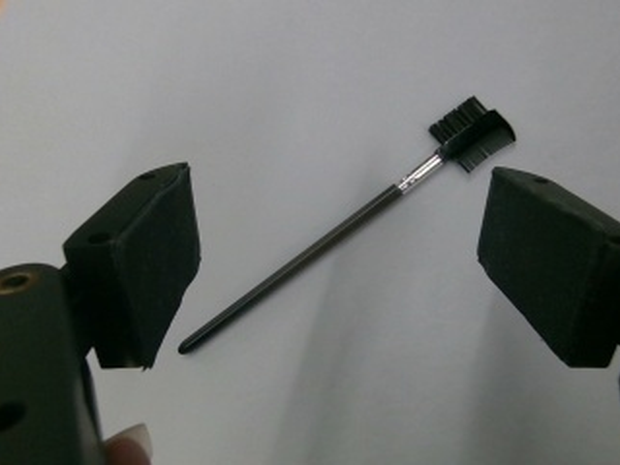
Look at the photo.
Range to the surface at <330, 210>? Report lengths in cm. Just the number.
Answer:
17.8
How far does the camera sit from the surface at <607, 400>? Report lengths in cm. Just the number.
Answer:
14.1
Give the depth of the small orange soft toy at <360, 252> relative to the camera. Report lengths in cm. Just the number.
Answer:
No small orange soft toy in this image.
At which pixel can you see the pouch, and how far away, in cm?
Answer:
No pouch in view.
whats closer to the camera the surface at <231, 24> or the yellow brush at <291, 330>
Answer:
Can't see any yellow brush.
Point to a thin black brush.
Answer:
<345, 229>
